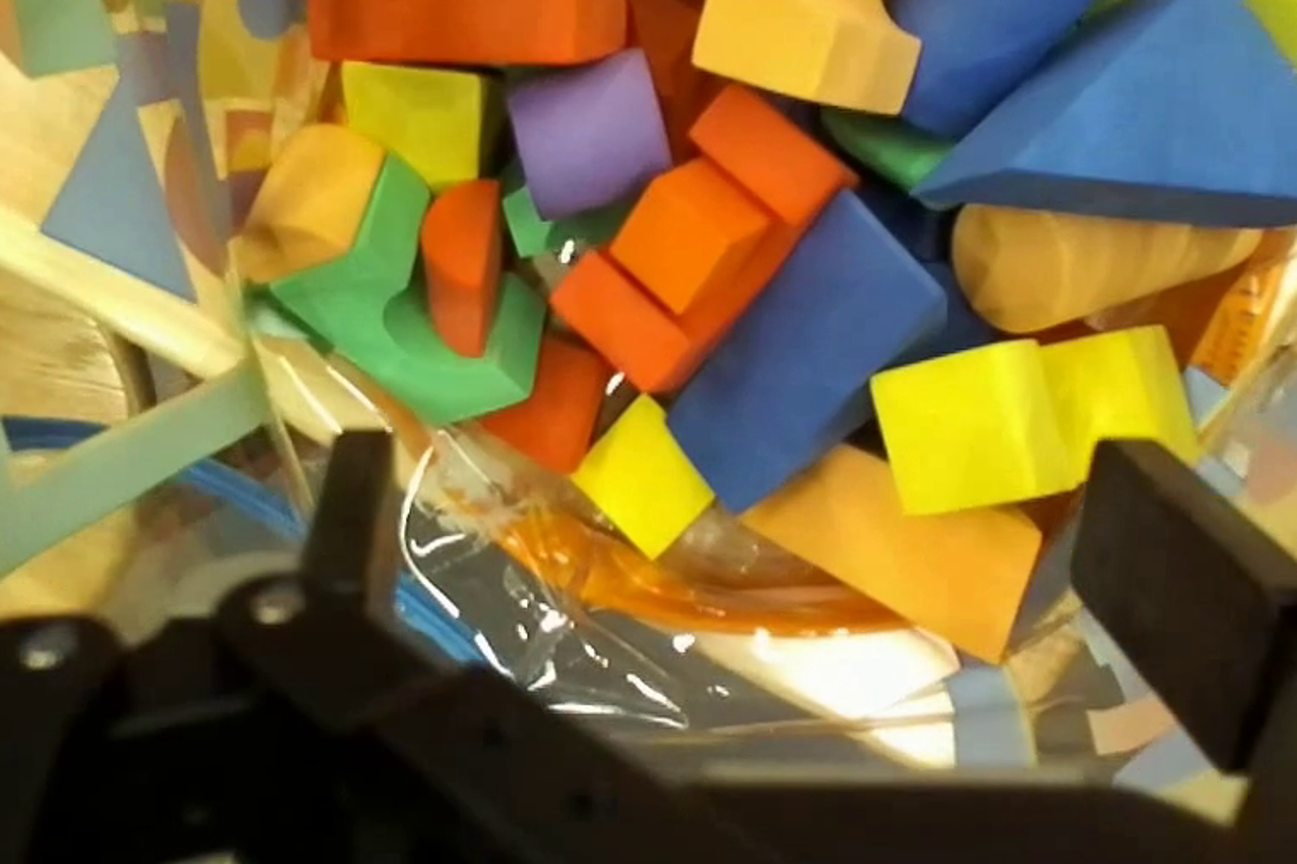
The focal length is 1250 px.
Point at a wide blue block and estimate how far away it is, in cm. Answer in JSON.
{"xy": [772, 402], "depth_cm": 34.1}
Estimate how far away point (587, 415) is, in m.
0.38
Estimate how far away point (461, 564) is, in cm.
36.5
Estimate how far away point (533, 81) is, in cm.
31.7
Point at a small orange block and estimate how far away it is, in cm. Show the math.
Position in the image: (461, 227)
Opposite edges: (460, 185), (460, 354)
Size in the image = 354 - 185 = 169 px
True size ≈ 4.7 cm
Depth = focal length · true size / size in the image = 1250 · 4.7 / 169 = 34.8 cm
